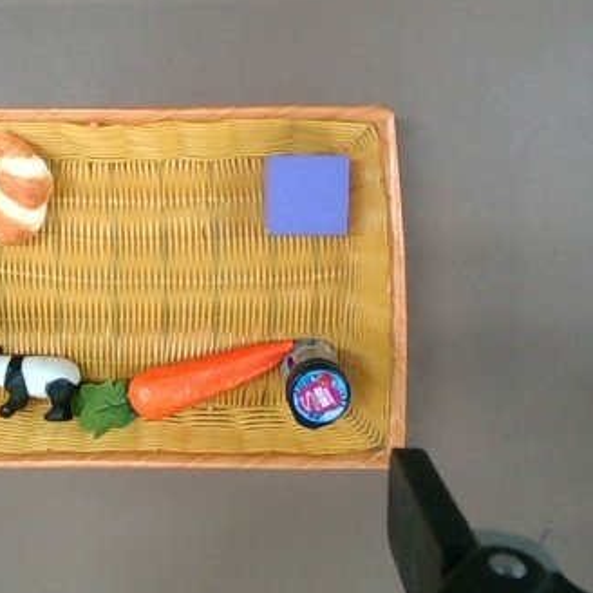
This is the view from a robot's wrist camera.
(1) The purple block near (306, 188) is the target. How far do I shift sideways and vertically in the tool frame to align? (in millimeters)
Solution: Go 71 millimeters right and 57 millimeters up.
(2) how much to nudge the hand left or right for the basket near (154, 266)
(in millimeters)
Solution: From here, 52 millimeters left.
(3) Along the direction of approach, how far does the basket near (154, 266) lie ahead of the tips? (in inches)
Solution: 17.3 inches ahead.
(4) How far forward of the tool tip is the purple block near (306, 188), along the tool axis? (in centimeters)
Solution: About 37.7 centimeters, forward only.
